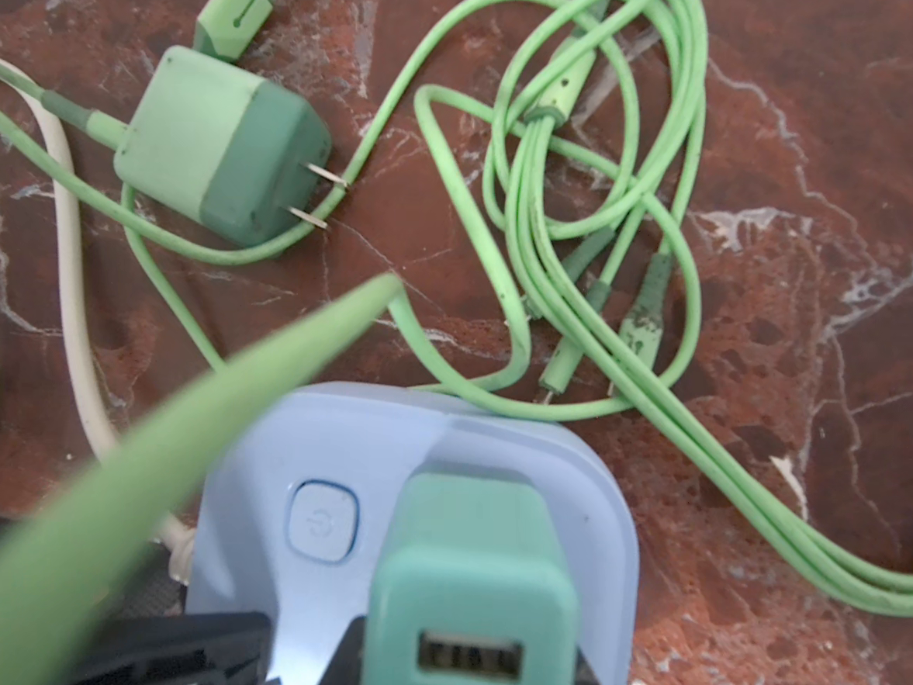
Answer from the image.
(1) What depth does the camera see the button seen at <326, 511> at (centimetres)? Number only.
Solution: 11.4
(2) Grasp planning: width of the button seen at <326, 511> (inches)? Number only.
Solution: 0.6
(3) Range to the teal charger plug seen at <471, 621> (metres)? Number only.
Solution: 0.065
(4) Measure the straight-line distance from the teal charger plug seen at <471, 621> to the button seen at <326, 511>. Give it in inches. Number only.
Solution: 2.3
